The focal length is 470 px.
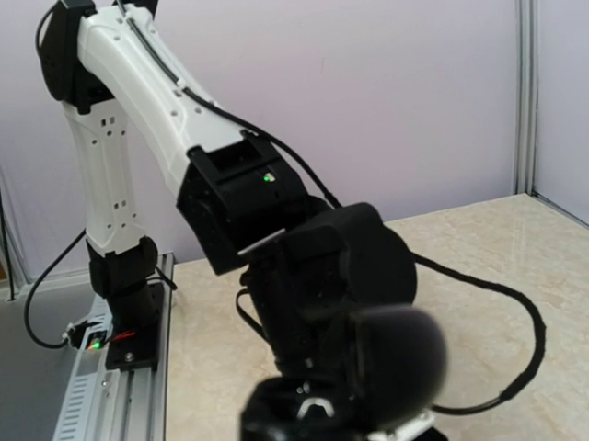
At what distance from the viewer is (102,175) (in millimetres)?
495

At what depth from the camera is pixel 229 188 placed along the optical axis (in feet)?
1.001

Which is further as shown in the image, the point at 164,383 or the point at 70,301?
the point at 70,301

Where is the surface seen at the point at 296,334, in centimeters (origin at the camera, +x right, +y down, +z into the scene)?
(0.5, 7.7, 31.1)

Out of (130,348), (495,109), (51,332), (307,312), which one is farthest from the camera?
(495,109)

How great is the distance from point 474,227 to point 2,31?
0.862 meters

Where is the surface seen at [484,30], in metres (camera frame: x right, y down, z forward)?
(0.366, -0.358, 0.809)

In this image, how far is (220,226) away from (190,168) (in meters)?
0.045

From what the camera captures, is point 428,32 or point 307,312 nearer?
point 307,312

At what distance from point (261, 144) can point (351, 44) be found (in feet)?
1.693

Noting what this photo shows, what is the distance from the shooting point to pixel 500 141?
90.4 cm

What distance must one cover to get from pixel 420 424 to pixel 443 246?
1.740 ft

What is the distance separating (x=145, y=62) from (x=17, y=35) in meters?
0.489

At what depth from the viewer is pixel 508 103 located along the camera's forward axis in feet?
2.873

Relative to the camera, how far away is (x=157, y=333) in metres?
0.616

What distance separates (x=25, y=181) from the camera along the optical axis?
75.3 centimetres

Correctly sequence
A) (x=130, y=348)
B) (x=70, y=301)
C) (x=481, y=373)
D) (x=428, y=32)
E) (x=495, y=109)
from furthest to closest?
(x=495, y=109) → (x=428, y=32) → (x=70, y=301) → (x=130, y=348) → (x=481, y=373)

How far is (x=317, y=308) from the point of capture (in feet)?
0.907

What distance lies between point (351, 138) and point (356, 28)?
19.5cm

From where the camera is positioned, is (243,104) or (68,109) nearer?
(68,109)

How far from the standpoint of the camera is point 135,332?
61.9cm

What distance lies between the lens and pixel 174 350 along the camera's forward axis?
0.593 metres

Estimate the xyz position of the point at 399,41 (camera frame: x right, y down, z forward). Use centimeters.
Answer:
(19.4, -31.6, 78.8)
